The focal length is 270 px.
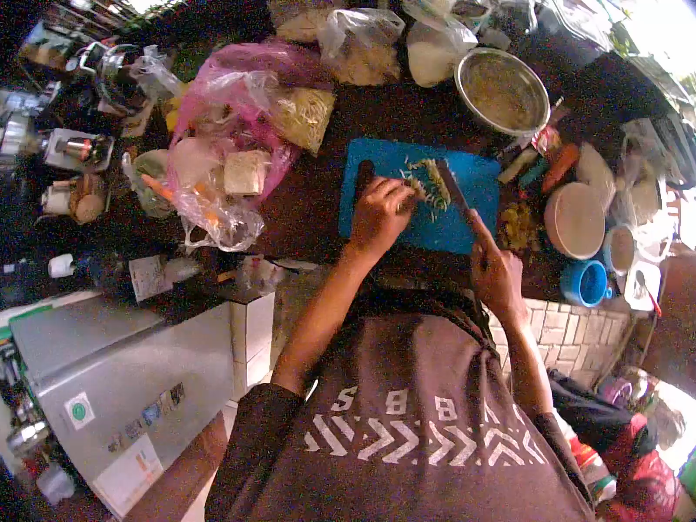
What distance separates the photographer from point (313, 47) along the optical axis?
42.7cm

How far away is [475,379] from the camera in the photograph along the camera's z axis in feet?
0.930

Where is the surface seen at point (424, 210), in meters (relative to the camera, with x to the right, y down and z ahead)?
(0.133, -0.089, 0.448)

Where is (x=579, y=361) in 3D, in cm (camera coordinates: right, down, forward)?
(192.8, 83.4, 149.4)

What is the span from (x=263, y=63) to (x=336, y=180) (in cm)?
31.2

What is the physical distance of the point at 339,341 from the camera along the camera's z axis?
365 mm

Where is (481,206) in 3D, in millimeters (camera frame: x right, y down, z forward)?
(243, -102, 441)

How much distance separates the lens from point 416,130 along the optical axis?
44.6 cm

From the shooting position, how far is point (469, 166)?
439 mm

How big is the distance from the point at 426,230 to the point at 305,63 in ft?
1.359

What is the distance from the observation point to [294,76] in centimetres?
43.1

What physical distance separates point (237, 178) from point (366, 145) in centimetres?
24.7

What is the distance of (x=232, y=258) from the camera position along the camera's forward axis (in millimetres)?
1097

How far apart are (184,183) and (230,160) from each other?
0.112 metres

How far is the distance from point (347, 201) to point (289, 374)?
29.7 cm

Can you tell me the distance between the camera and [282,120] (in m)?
0.443

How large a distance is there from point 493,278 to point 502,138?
0.954 ft

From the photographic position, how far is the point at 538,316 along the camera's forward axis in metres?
1.430
